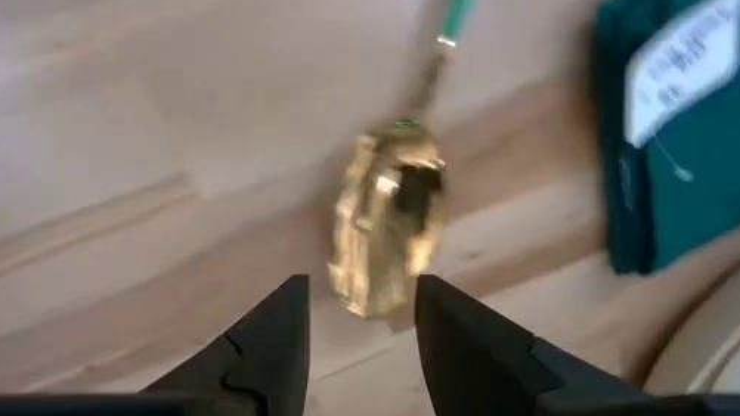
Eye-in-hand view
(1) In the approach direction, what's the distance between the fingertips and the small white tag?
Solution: 0.074 metres.
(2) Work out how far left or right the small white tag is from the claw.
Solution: 0.112 metres to the right.
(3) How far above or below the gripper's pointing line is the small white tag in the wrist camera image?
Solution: 0.050 metres up.
